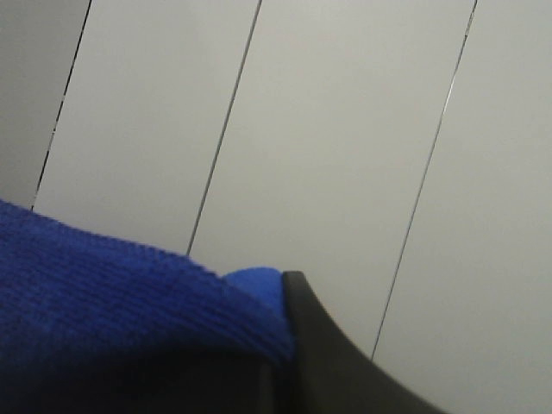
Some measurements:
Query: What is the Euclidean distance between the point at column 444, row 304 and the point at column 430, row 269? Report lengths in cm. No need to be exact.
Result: 5
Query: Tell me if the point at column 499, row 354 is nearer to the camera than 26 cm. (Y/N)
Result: N
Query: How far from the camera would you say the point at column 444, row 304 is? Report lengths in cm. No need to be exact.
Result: 59
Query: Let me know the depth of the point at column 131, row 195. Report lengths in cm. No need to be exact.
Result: 63
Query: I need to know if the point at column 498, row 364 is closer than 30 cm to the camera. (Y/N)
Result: N
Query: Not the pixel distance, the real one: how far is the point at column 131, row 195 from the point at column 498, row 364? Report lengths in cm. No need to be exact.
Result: 56
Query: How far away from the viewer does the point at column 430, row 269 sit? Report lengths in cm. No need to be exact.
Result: 59
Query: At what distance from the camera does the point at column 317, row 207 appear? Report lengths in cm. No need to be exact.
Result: 60
